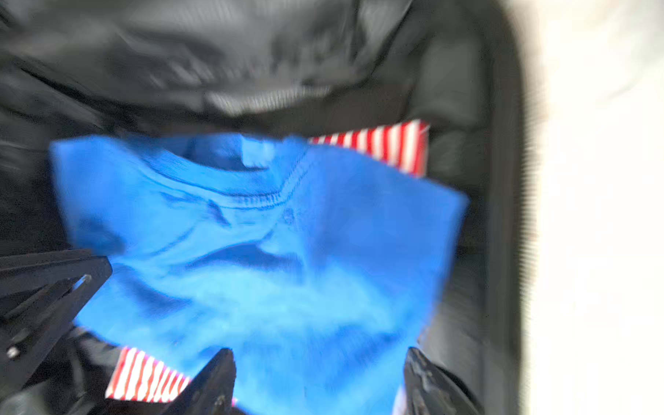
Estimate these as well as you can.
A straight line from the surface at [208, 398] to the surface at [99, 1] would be 20.5 cm long.
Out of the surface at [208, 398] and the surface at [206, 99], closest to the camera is the surface at [208, 398].
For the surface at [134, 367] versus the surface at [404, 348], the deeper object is the surface at [134, 367].
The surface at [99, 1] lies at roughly 13.9 cm from the camera.
